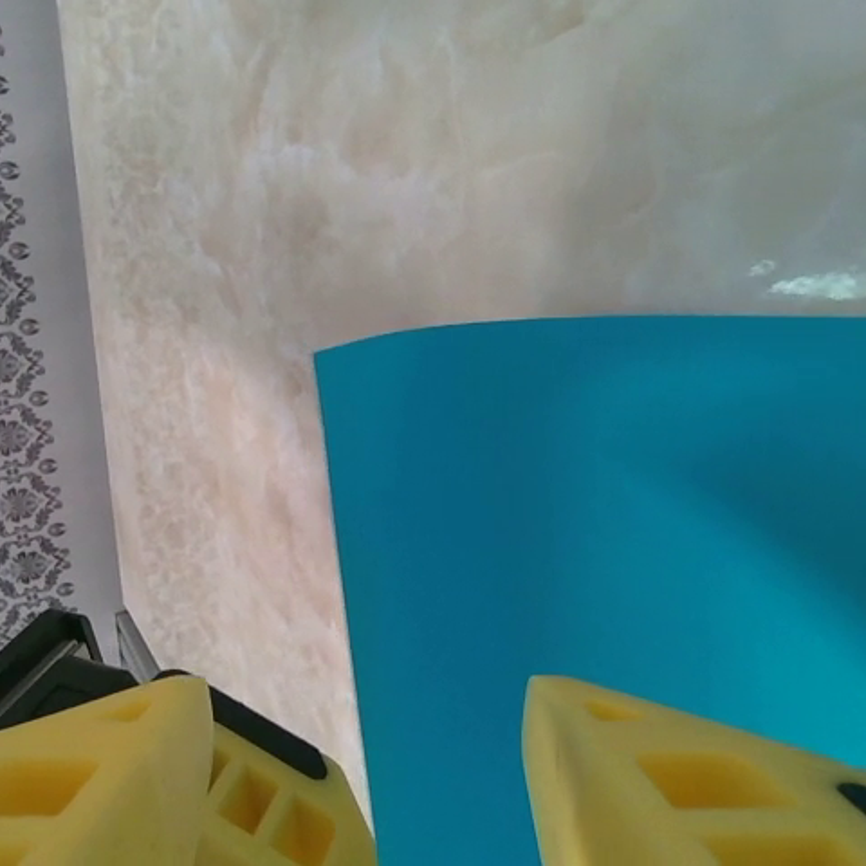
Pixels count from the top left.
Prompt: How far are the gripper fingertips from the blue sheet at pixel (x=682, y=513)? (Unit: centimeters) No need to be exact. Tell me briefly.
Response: Straight-line range from the fingertips to the blue sheet: 6cm.

